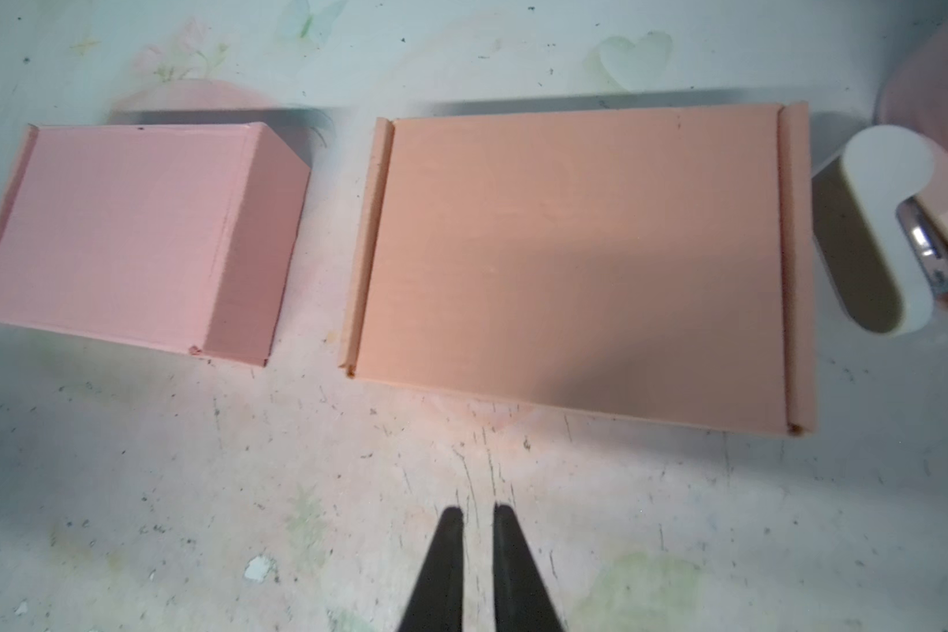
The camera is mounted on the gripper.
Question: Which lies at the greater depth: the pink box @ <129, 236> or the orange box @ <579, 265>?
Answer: The pink box is further away.

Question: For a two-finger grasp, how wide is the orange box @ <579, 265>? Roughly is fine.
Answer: Somewhere near 10 cm.

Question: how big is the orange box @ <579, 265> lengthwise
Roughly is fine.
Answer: Probably 16 cm.

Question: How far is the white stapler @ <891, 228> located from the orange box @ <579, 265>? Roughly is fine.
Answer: It comes to 10 cm.

